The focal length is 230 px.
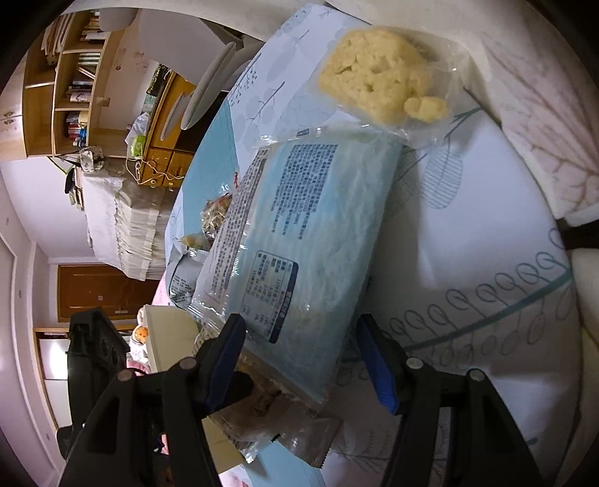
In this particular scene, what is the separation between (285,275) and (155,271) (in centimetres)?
256.6

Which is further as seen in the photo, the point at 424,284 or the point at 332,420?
the point at 332,420

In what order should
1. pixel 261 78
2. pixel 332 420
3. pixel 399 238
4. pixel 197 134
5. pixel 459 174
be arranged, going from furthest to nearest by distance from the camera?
pixel 197 134, pixel 261 78, pixel 332 420, pixel 399 238, pixel 459 174

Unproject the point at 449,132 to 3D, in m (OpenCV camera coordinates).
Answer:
(0.074, -0.063, 0.084)

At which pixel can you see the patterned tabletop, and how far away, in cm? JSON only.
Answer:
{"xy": [486, 299], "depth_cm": 7.6}

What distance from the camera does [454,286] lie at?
0.09 meters

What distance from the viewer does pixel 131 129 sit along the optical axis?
103.5 centimetres

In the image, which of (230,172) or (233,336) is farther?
(230,172)

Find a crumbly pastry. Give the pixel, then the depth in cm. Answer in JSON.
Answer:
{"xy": [378, 75], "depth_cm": 8.0}

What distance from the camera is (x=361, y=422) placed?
0.12 metres

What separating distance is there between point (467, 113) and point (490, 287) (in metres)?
0.08

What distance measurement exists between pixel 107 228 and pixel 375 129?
217.7cm

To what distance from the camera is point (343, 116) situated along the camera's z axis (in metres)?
0.13

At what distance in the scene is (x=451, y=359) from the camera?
86 mm

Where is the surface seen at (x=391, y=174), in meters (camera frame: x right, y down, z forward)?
(0.044, -0.040, 0.099)

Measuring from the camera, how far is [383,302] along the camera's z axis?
0.12 meters

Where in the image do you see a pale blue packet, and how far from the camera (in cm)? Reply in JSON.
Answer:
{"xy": [318, 232], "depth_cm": 10.7}

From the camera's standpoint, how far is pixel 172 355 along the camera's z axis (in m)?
0.28

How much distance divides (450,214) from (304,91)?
15.4cm

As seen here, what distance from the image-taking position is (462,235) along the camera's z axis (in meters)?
0.09
